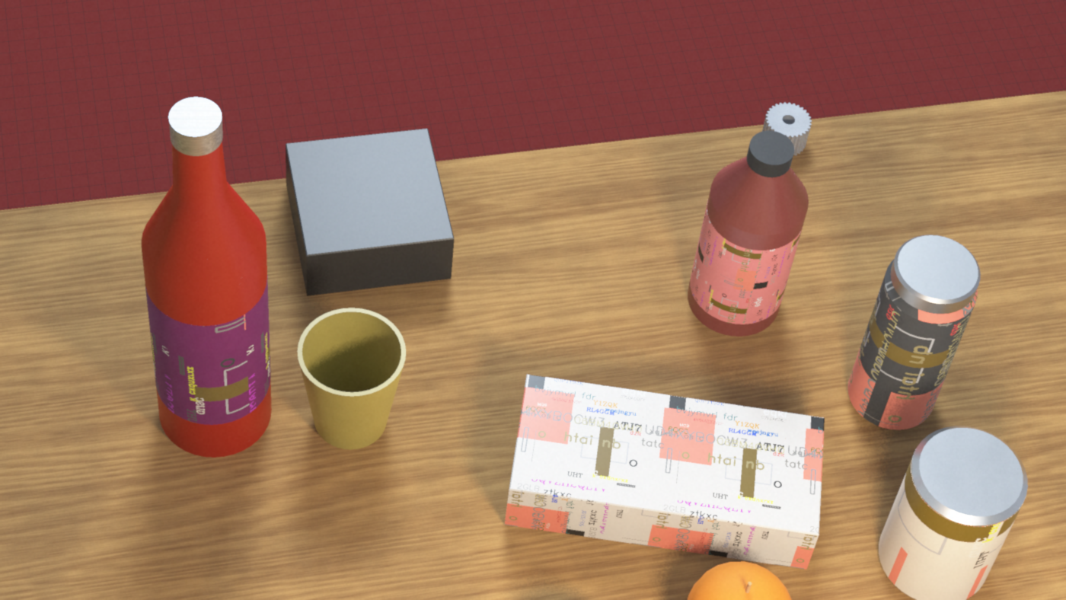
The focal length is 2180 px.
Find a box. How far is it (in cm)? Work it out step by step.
Pixel: (667, 472)
Edge pixels: (515, 449), (820, 494)
Span in the image = sqrt((820 - 515)^2 + (494 - 449)^2) = 308 px
Real span ≈ 20.2 cm
Depth = focal length * real span / span in the image = 2180 * 20.2 / 308 = 143.0 cm
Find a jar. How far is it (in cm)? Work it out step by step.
Pixel: (914, 331)
Edge pixels: (870, 317), (957, 347)
Span in the image = sqrt((957 - 870)^2 + (347 - 317)^2) = 92 px
Real span ≈ 6.0 cm
Depth = focal length * real span / span in the image = 2180 * 6.0 / 92 = 142.2 cm
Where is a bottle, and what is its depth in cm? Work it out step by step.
Pixel: (748, 239)
Edge pixels: (704, 220), (797, 245)
Span in the image = sqrt((797 - 704)^2 + (245 - 220)^2) = 96 px
Real span ≈ 6.6 cm
Depth = focal length * real span / span in the image = 2180 * 6.6 / 96 = 149.9 cm
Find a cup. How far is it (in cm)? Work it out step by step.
Pixel: (351, 366)
Edge pixels: (325, 440), (364, 309)
Span in the image = sqrt((364 - 325)^2 + (440 - 309)^2) = 137 px
Real span ≈ 9.4 cm
Depth = focal length * real span / span in the image = 2180 * 9.4 / 137 = 149.6 cm
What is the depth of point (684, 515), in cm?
140.9
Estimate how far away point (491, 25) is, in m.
2.883
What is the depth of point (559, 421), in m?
1.444
